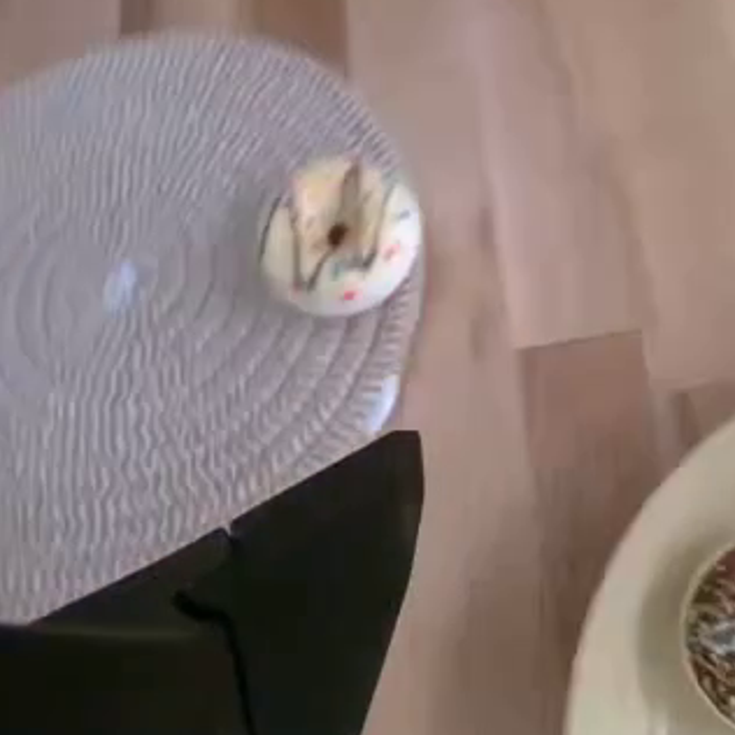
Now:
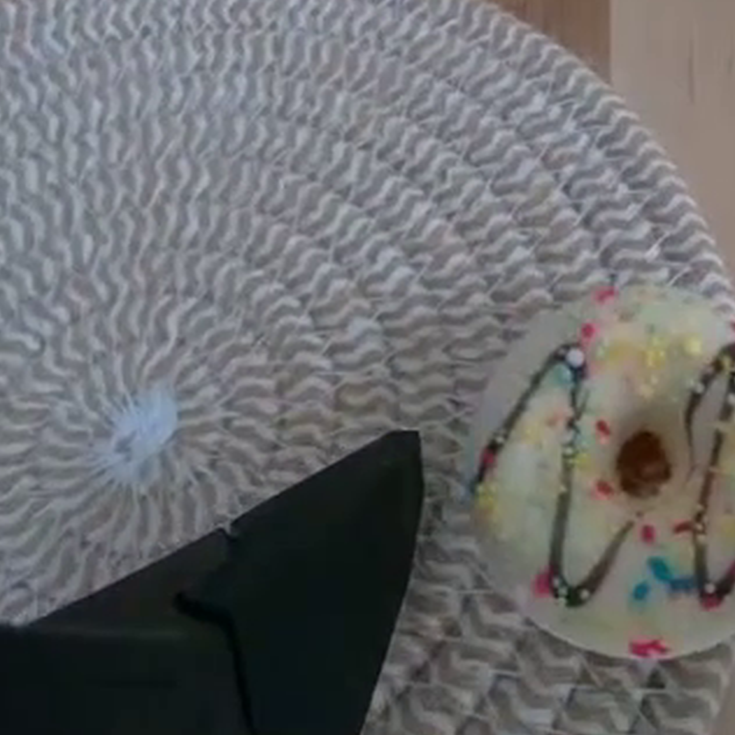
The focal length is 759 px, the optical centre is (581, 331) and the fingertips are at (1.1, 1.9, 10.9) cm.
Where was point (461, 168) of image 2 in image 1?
[258, 130]
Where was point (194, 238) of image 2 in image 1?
[128, 191]
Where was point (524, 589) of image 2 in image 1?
[295, 293]
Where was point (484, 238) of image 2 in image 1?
[273, 160]
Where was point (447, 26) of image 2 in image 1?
[248, 63]
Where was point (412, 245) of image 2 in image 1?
[238, 172]
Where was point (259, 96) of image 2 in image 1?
[149, 114]
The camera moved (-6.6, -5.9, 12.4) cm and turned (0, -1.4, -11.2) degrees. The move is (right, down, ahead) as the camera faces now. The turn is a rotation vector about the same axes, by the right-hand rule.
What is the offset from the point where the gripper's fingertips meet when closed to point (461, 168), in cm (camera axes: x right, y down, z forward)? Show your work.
Same point in image 1: (258, 130)
Lens distortion: small
Corrected for the turn = (258, 130) rotated by (0, 1.4, 11.2) degrees = (324, 75)
Disparity in x = 324 - 461 = -137 px
Pixels from centre = 324 - 581 = -257 px
Depth = (focal length * move right - pixels from centre * move ahead) / disparity = (759 * (-6.6) - (-257) * 12.4) / (-137) = (-5009.4 - (-3186.8)) / (-137) = -1822.6 / (-137) = 13.3 cm
Right of the camera = (x - centre x) * depth / focal length = (461 - 581) * 13.3 / 759 = -2.1 cm
Down from the camera = (y - centre y) * depth / focal length = (168 - 331) * 13.3 / 759 = -2.9 cm
Offset = (right, down, depth) - fingertips = (-2.1, -2.9, 13.3) - (1.1, 1.9, 10.9) = (-3.2, -4.8, 2.4) cm
Between the fingers? no
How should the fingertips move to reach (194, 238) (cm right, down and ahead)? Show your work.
Same point in image 1: (128, 191)
Lens distortion: small
Corrected for the turn = (128, 191) rotated by (0, 1.4, 11.2) degrees = (188, 111)
Disparity in y = 111 - 238 = -127 px
Pixels from centre = 111 - 331 = -220 px
Depth = (focal length * move down - pixels from centre * move ahead) / disparity = (759 * (-5.9) - (-220) * 12.4) / (-127) = (-4478.1 - (-2728)) / (-127) = -1750.1 / (-127) = 13.8 cm
Right of the camera = (x - centre x) * depth / focal length = (194 - 581) * 13.8 / 759 = -7.0 cm
Down from the camera = (y - centre y) * depth / focal length = (238 - 331) * 13.8 / 759 = -1.7 cm
Offset = (right, down, depth) - fingertips = (-7.0, -1.7, 13.8) - (1.1, 1.9, 10.9) = (-8.1, -3.6, 2.9) cm
Between the fingers? no
